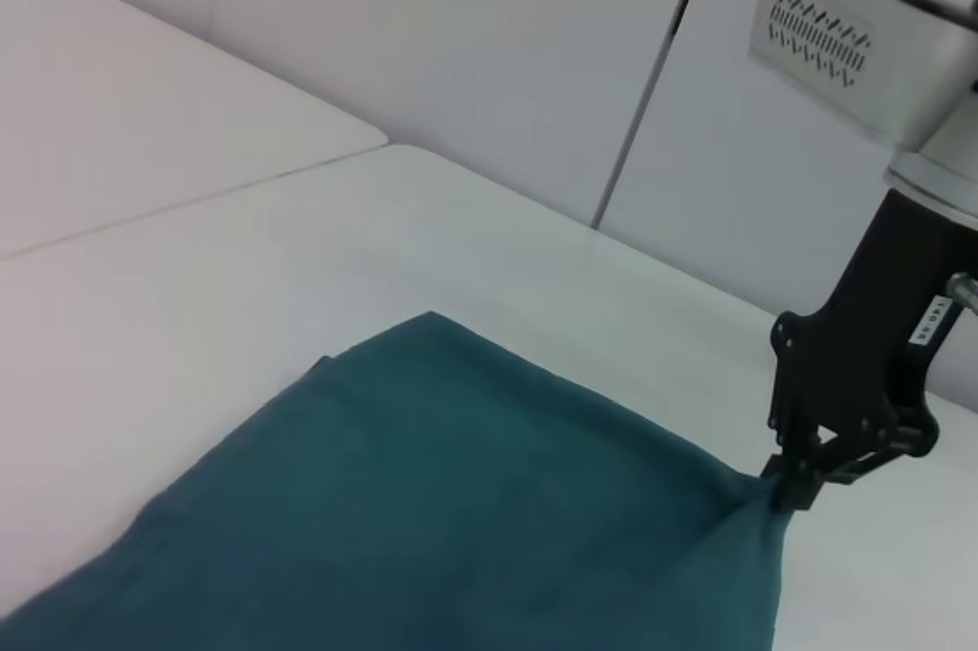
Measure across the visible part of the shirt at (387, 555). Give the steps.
Real span ≈ 29.7 cm
Opposite edges: (98, 555), (781, 555)
Apparent span = 781 - 98 = 683 px
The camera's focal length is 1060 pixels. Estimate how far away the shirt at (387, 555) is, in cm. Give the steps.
Depth = focal length · real span / apparent span = 1060 · 29.7 / 683 = 46.1 cm
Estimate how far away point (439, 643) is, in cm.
38.8
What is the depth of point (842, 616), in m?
0.493
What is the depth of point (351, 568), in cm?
40.7
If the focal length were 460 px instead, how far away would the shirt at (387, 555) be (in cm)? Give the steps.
Depth = focal length · real span / apparent span = 460 · 29.7 / 683 = 20.0 cm
